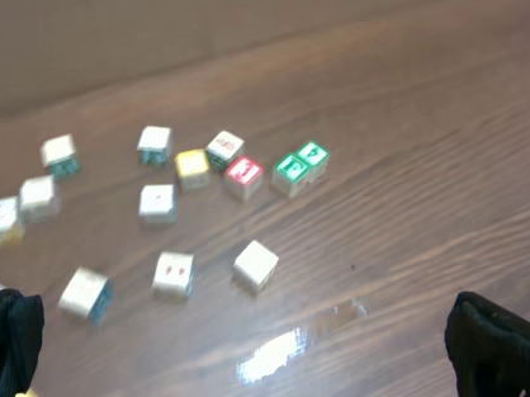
Input: If a robot asked for the rightmost of the whitish cube at pixel x=85, y=299 and the yellow cube at pixel x=190, y=160 picked the whitish cube at pixel x=85, y=299, did it make a mistake?
[A] no [B] yes
Output: B
Input: Is 'go left' good advice for getting the gripper to the yellow cube at pixel x=190, y=160, judging by the camera view?
[A] no [B] yes
Output: B
Input: Going to the whitish cube at pixel x=85, y=299 and then back again, does the gripper move leftward first, in the camera's view?
[A] no [B] yes
Output: B
